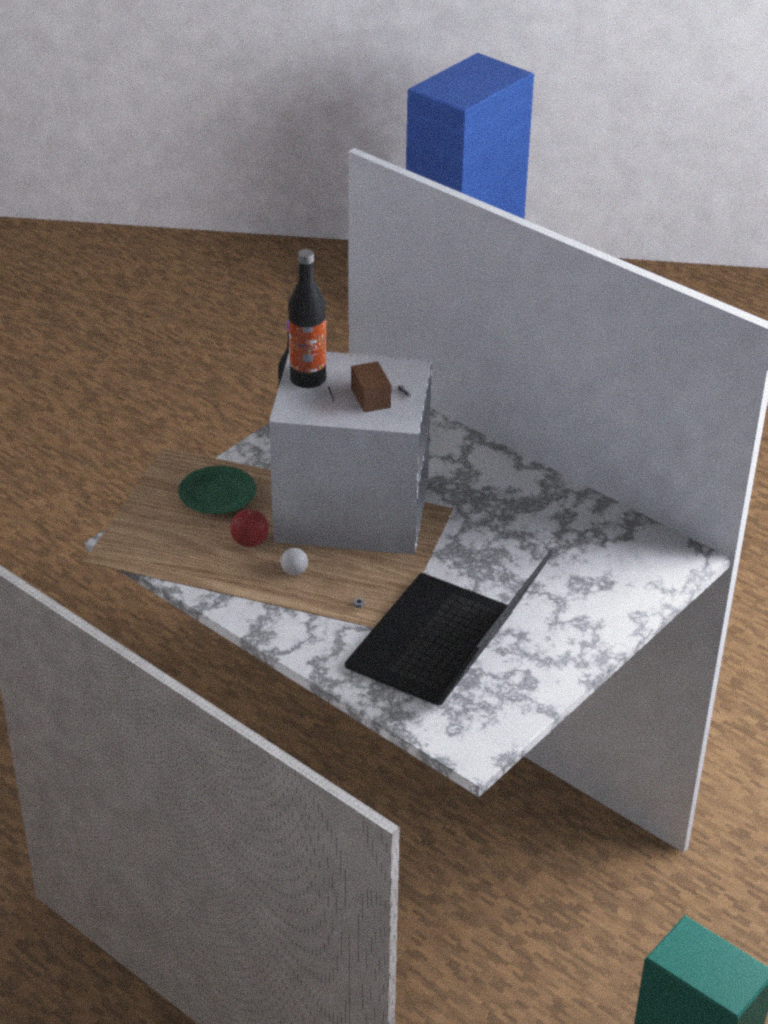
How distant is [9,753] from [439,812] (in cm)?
111.8

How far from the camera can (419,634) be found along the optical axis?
3.644 metres

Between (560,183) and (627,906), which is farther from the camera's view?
(560,183)

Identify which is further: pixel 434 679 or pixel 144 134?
pixel 144 134

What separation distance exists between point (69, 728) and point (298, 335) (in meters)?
0.937

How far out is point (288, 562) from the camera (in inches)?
148.16

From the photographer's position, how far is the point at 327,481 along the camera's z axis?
148.01 inches

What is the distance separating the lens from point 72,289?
252.26 inches

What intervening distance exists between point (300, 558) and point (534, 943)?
1148 millimetres

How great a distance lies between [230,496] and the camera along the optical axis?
13.106 ft

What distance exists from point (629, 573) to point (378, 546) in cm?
53.1

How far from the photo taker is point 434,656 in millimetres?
3595

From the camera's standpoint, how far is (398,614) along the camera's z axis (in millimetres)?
3691

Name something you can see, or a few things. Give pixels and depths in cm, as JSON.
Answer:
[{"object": "bottle", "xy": [307, 327], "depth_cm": 367.9}, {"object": "laptop", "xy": [432, 636], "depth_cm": 364.0}]

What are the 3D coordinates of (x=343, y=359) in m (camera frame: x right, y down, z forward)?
(-0.086, -0.323, 3.857)

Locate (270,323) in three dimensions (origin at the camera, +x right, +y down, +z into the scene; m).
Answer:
(-0.390, -0.647, 6.253)

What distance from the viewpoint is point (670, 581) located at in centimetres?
380.1
